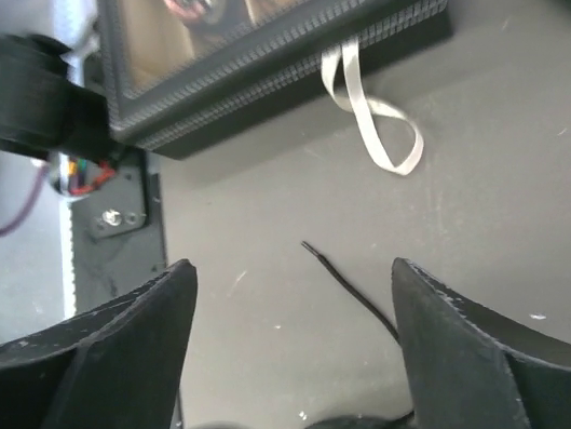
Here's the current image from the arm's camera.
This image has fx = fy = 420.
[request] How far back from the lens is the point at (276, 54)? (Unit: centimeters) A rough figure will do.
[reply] 27 centimeters
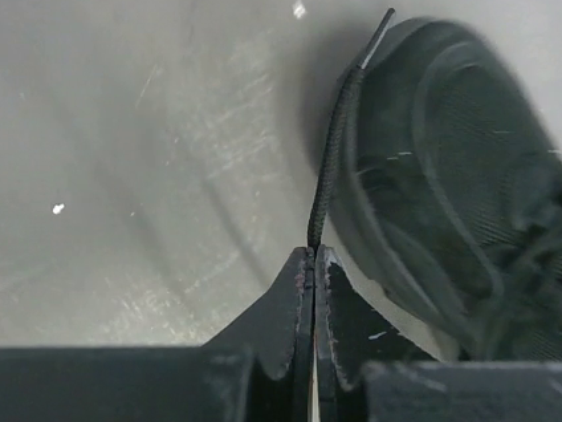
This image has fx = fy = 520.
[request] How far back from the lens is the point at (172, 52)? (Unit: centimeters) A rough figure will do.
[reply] 20 centimeters
